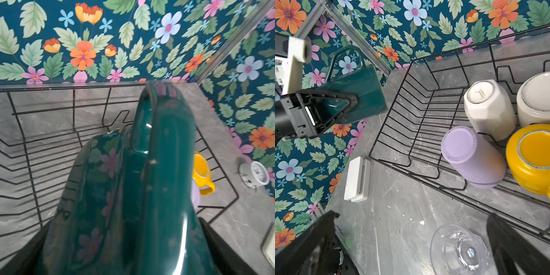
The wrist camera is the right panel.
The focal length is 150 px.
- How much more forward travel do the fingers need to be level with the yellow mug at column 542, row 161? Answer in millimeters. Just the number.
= 95
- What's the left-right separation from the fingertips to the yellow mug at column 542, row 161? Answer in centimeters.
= right: 17
